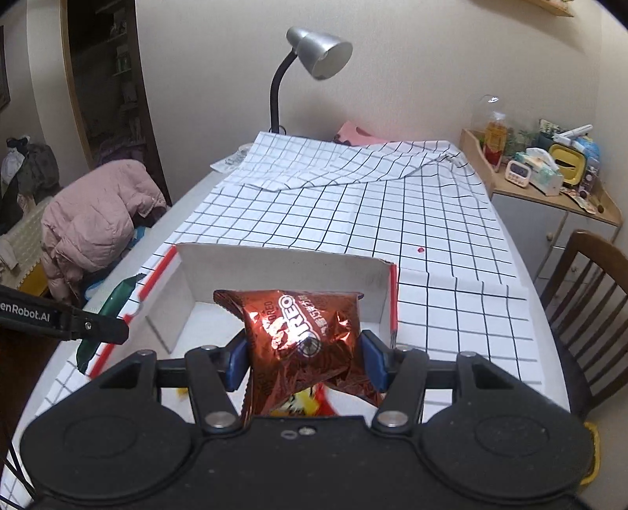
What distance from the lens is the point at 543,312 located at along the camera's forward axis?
0.372 m

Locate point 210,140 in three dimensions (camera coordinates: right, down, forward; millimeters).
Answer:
(-405, -525, 1080)

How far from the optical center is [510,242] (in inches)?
20.30

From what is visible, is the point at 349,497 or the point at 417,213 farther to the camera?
the point at 417,213

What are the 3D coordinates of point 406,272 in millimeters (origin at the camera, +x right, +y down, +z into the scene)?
(159, 8, 460)

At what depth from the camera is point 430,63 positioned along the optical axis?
0.735 metres

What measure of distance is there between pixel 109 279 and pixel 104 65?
133.06 inches

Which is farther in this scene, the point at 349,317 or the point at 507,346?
the point at 507,346

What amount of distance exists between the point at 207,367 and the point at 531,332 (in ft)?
1.529

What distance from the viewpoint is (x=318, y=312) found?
129 mm

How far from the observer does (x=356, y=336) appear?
5.10 inches

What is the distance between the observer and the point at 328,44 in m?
0.557

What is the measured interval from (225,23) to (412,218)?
94.5 cm

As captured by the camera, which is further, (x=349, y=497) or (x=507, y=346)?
(x=507, y=346)

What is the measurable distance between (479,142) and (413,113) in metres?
0.254

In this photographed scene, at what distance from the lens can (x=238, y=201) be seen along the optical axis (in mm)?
653

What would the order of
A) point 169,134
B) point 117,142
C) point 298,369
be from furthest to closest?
point 117,142 > point 169,134 > point 298,369

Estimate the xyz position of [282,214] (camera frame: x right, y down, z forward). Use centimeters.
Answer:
(-5.6, -11.2, 60.8)

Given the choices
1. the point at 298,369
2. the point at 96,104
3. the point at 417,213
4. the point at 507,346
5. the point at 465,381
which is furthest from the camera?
the point at 96,104

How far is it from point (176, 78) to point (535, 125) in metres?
1.406

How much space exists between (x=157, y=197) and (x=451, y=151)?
3.466 ft

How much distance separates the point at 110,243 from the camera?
82.0cm

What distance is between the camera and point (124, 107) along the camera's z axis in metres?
2.389
